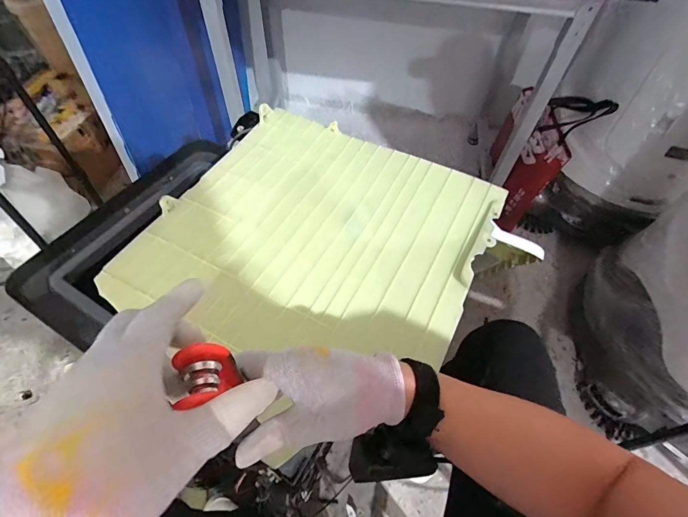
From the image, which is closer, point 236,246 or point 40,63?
point 236,246

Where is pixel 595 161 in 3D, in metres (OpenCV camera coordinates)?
(0.789, -0.303, 1.171)

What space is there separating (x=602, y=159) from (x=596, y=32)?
14.57 inches

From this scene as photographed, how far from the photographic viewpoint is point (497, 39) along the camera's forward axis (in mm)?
1296

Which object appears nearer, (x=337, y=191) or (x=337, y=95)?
(x=337, y=191)

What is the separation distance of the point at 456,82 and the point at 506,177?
536 millimetres

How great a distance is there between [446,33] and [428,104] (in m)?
0.330

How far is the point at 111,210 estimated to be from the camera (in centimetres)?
53.8

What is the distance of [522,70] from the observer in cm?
134.8

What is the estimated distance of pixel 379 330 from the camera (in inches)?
16.47

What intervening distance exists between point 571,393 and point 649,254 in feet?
1.519

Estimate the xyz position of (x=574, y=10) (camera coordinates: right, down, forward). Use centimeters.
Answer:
(50.3, -54.1, 81.2)

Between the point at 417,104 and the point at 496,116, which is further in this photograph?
the point at 417,104

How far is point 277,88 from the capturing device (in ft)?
5.150

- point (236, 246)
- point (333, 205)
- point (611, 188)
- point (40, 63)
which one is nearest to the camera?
point (236, 246)

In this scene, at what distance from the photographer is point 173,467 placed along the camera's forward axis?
6.76 inches

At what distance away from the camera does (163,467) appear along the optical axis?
0.169 m

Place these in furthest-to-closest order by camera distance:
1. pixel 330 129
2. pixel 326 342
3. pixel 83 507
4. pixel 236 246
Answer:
pixel 330 129
pixel 236 246
pixel 326 342
pixel 83 507

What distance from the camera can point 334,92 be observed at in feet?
5.507

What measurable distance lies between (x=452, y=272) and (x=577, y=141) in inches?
39.52

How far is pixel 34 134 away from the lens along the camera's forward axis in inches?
46.83

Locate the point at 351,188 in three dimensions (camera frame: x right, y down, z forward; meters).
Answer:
(0.011, -0.101, 0.542)

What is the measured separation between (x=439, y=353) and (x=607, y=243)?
117.7cm
